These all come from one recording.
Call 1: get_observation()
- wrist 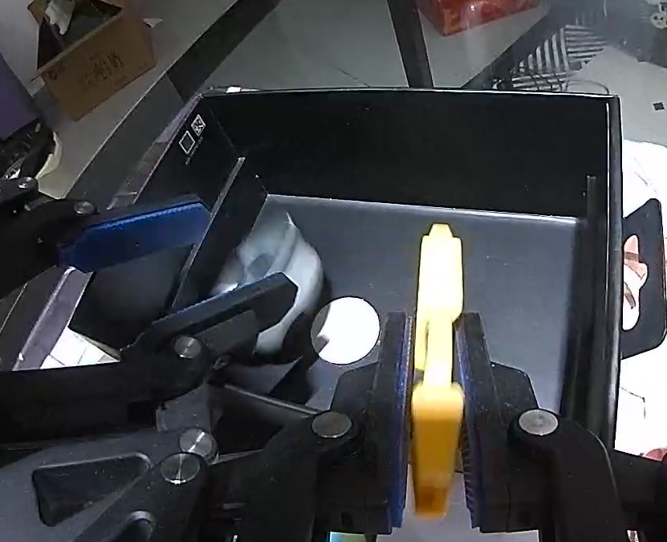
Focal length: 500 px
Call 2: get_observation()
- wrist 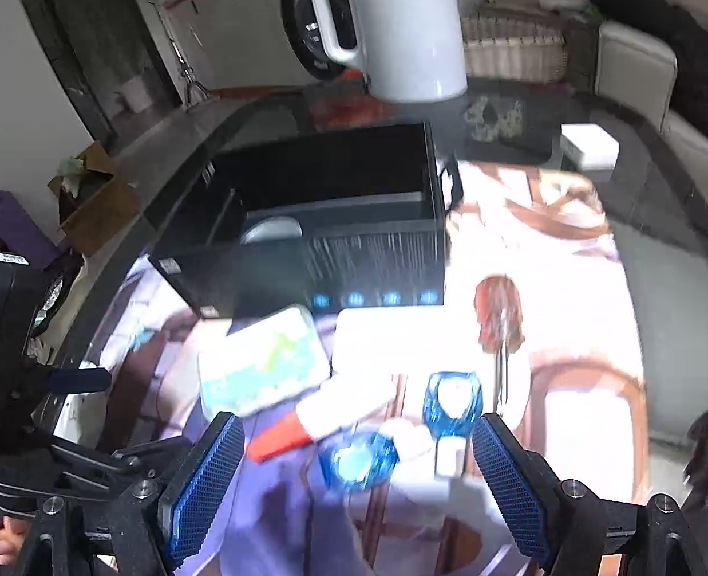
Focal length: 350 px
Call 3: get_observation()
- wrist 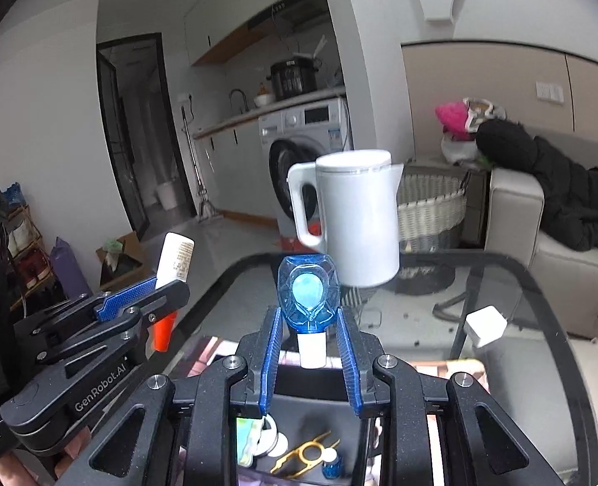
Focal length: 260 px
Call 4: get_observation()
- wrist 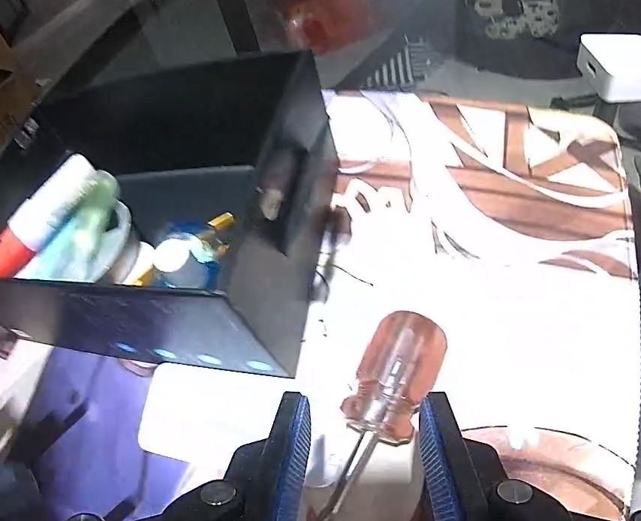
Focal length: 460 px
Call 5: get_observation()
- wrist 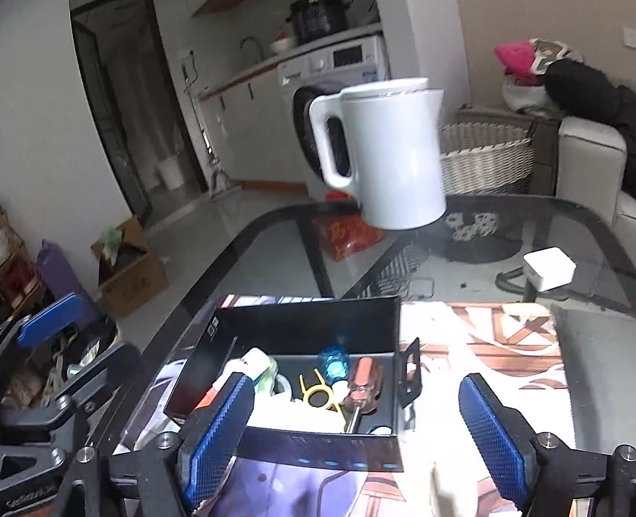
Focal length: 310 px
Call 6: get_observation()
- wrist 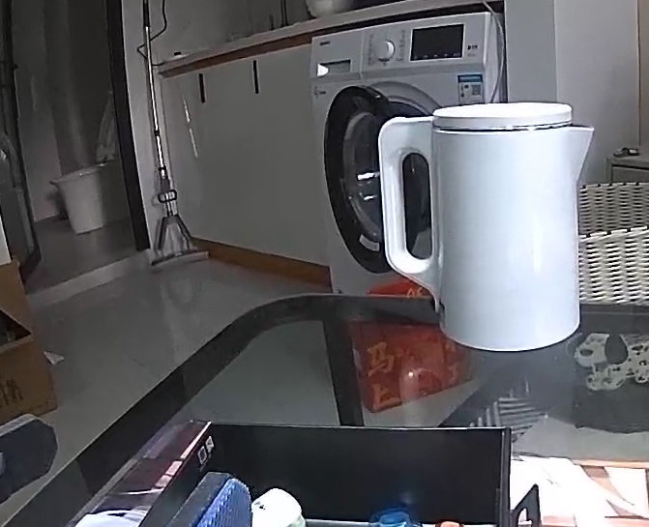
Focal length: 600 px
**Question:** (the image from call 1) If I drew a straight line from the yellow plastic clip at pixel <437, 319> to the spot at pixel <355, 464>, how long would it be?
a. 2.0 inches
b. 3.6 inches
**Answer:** a

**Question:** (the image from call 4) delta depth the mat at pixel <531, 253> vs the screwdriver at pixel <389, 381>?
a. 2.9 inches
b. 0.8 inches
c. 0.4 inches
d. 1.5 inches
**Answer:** d

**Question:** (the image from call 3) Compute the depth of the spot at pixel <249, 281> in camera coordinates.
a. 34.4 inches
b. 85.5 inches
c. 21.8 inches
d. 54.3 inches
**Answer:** c

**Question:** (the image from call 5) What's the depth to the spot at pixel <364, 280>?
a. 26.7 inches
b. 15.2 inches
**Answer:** b

